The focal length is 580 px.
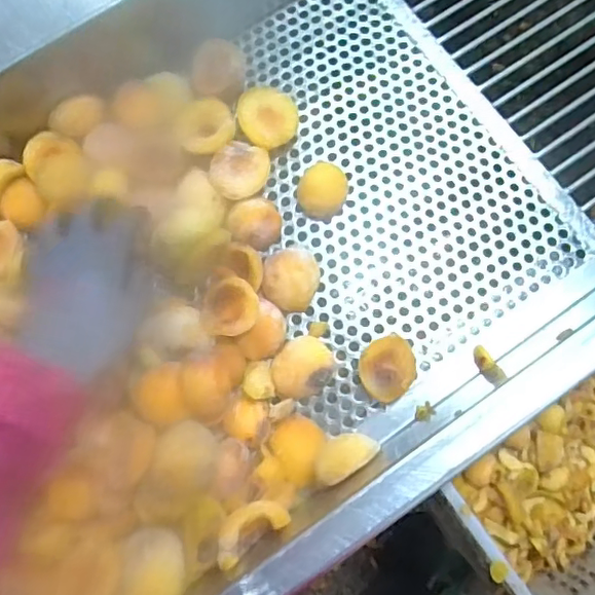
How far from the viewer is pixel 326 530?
0.421 meters

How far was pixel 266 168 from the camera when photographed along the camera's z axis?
1.901 ft

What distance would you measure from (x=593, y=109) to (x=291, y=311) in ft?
1.297

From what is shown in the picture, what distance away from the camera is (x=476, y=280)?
0.582m

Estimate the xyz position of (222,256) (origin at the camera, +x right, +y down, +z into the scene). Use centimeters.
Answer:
(-7.1, -3.9, 54.7)

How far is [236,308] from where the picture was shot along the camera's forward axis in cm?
53.2

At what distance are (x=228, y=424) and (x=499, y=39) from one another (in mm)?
507

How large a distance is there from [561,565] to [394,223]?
64.1 centimetres

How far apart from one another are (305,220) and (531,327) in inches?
9.52

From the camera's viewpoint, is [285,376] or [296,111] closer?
[285,376]

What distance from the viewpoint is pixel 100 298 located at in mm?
447

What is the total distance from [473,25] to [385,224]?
27.0cm

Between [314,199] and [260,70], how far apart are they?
0.163 m

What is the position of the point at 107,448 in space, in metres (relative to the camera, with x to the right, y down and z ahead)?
(-0.166, 0.131, 0.510)

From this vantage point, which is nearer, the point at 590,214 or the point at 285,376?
the point at 285,376

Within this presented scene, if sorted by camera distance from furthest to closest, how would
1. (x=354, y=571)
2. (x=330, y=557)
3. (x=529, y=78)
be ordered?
1. (x=354, y=571)
2. (x=529, y=78)
3. (x=330, y=557)

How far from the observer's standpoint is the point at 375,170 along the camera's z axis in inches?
23.56

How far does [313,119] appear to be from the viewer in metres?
0.615

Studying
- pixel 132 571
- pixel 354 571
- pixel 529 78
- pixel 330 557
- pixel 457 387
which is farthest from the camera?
pixel 354 571

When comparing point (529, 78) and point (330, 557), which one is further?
point (529, 78)

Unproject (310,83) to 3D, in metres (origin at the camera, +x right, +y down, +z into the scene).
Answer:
(0.014, -0.232, 0.625)

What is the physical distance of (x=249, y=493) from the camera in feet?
1.714

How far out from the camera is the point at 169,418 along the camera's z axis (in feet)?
1.628
